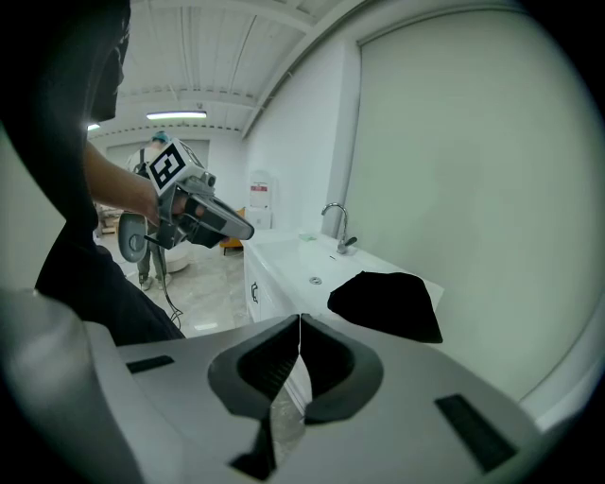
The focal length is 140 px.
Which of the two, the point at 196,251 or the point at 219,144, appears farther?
the point at 219,144

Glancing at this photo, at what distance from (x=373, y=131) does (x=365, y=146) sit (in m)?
0.107

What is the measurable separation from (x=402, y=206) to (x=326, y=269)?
1.663 ft

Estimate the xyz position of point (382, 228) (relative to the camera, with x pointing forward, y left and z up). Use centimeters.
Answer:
(72.2, -43.8, 7.7)

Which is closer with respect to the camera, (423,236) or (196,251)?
(423,236)

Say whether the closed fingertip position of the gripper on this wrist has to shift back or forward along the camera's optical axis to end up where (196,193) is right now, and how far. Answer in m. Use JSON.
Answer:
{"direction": "forward", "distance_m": 0.073}

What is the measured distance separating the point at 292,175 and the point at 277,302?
3.715ft

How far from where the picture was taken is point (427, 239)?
523 millimetres

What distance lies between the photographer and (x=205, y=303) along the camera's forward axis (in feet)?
3.730

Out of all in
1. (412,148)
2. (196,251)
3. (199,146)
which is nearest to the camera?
(412,148)

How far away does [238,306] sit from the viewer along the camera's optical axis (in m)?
1.196

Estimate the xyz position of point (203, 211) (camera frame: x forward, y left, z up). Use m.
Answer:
(0.176, 0.139, 0.044)

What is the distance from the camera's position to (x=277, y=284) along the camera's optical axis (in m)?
0.420

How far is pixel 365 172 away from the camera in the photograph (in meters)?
0.777

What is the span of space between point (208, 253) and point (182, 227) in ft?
7.554

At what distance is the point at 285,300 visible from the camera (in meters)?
0.396

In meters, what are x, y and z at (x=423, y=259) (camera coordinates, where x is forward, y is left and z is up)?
(0.544, -0.557, -0.080)

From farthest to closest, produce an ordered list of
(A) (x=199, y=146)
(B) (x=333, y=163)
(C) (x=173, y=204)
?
(A) (x=199, y=146), (B) (x=333, y=163), (C) (x=173, y=204)

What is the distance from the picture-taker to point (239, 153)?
11.244 ft

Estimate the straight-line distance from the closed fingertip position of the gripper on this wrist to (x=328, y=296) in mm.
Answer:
552

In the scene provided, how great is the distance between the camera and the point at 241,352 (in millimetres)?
61

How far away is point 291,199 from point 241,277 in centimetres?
110.1

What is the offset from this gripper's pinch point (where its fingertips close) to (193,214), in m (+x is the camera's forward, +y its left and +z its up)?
(0.069, 0.151, 0.094)

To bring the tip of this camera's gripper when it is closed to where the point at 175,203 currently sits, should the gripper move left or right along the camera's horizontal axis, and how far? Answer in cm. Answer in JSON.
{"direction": "left", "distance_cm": 17.6}

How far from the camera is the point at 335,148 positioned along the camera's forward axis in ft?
2.573

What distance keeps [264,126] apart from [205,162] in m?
2.285

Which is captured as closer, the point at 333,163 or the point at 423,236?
the point at 423,236
